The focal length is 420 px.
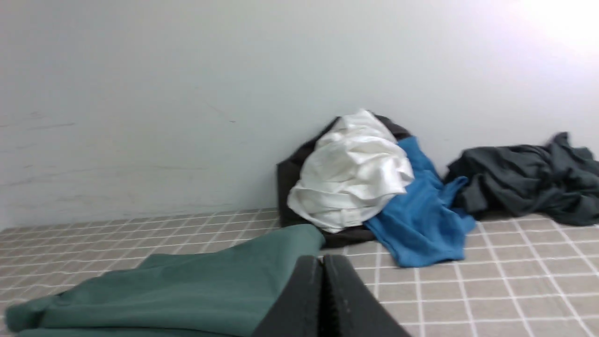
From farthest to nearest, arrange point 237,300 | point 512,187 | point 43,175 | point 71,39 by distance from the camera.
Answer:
point 43,175 → point 71,39 → point 512,187 → point 237,300

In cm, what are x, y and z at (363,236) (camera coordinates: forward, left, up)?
(63.3, -8.2, -9.0)

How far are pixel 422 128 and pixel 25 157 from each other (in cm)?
82.2

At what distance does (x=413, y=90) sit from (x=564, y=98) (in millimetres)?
224

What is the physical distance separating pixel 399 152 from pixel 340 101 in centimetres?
14.2

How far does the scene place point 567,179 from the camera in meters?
0.61

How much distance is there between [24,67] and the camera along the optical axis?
2.687 feet

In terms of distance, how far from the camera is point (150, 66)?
0.76m

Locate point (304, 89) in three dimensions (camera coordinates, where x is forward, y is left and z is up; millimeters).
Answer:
(723, 6, 148)

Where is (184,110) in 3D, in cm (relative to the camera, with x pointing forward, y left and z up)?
(78.5, 23.0, 12.1)

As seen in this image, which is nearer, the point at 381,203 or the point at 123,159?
the point at 381,203

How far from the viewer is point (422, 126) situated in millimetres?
709

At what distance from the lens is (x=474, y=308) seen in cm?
45.8

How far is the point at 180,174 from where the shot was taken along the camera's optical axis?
84.6 cm

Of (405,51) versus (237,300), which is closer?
(237,300)

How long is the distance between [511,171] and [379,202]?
195mm

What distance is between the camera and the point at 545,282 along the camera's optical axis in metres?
0.48

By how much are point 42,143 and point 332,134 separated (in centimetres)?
62.3

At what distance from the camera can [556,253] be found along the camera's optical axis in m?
0.53

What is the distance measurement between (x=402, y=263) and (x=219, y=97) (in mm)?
431

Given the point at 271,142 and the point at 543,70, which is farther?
the point at 271,142

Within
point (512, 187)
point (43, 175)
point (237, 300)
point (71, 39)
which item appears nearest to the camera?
point (237, 300)

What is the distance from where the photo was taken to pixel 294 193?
0.67m
